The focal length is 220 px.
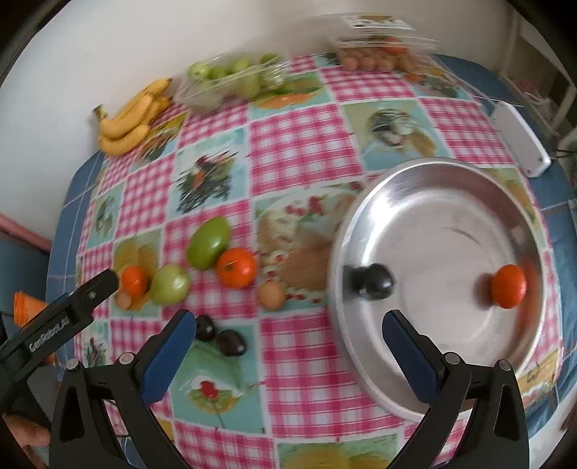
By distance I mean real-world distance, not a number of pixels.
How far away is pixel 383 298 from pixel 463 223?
0.119 m

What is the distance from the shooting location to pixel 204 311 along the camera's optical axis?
0.680 ft

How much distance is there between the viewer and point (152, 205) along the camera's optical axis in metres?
0.272

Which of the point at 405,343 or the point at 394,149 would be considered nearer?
the point at 405,343

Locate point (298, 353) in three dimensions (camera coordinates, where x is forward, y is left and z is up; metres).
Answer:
(0.176, -0.009, -0.091)

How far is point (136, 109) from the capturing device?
0.288 metres

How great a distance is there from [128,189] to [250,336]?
1.058 ft

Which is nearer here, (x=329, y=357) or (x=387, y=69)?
(x=329, y=357)

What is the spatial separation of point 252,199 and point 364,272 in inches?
5.32

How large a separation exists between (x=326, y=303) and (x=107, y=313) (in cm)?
31.6

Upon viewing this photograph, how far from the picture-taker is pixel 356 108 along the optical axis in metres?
0.235

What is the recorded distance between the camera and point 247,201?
0.230 meters

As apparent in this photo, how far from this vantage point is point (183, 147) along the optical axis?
0.288m

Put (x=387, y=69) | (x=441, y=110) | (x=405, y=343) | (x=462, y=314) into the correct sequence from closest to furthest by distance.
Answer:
(x=405, y=343)
(x=462, y=314)
(x=441, y=110)
(x=387, y=69)

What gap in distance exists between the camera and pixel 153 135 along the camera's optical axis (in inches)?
13.34

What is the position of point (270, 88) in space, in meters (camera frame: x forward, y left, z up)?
(0.266, 0.025, 0.235)

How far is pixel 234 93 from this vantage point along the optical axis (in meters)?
0.267

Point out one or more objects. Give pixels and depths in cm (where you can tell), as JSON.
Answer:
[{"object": "green mango", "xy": [208, 242], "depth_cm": 19.4}, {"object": "steel bowl", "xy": [445, 301], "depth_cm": 15.7}, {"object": "green apple", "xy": [170, 284], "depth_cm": 19.1}, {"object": "white box", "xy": [519, 141]}, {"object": "dark plum", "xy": [375, 282], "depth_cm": 15.9}]
